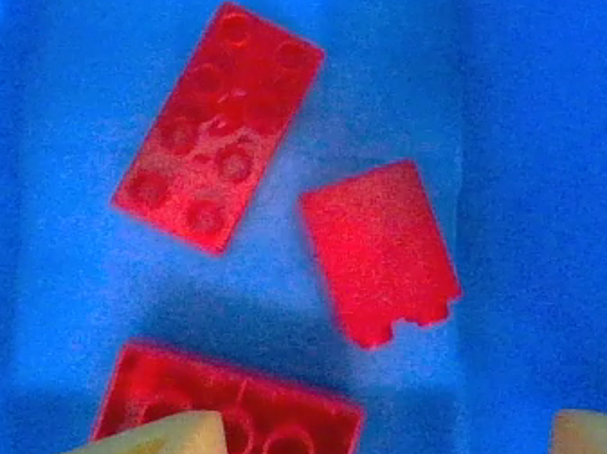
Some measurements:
- Give me the range from the camera to the red lego @ (204, 155). Use mm.
- About 185 mm.
- In the real world, how long is the red lego @ (204, 155)? Use mm.
- About 62 mm.
- I'm wondering whether the red lego @ (204, 155) is less wide than 16 mm. Answer yes or no.
- No.
